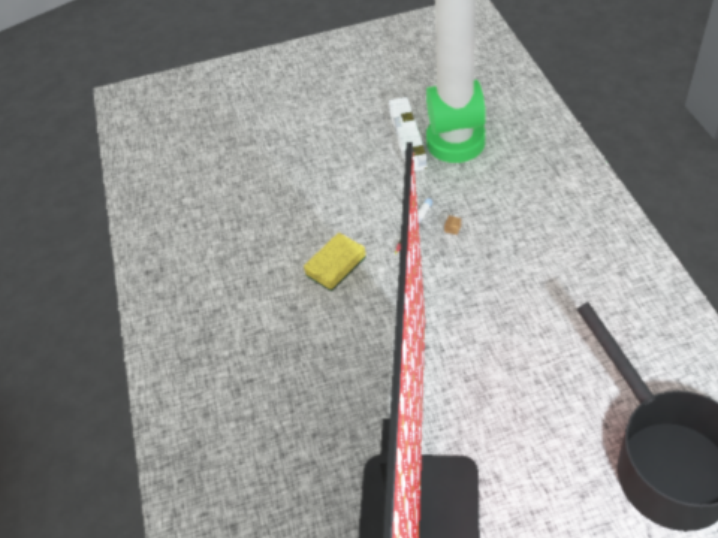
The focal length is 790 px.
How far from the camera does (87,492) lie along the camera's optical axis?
82.72 inches

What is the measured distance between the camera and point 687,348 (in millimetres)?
1255

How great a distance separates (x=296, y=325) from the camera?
1369mm

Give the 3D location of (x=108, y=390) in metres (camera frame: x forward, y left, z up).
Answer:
(2.285, 0.699, -0.339)

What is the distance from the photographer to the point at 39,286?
255.2 centimetres

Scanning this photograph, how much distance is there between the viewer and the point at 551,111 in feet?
5.370

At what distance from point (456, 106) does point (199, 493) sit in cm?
81.5

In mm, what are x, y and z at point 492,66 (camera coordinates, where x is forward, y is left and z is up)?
(1747, -300, 455)

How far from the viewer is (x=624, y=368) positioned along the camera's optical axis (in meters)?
1.132

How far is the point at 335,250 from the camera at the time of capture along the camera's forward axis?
1424 millimetres

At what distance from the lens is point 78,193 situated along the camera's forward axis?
2796mm

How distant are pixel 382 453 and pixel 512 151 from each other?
854 millimetres

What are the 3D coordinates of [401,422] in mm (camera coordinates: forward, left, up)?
(764, -42, -146)

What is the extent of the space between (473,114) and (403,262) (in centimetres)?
72.9

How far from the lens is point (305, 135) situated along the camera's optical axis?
1.667 metres

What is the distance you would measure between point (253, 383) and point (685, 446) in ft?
2.215
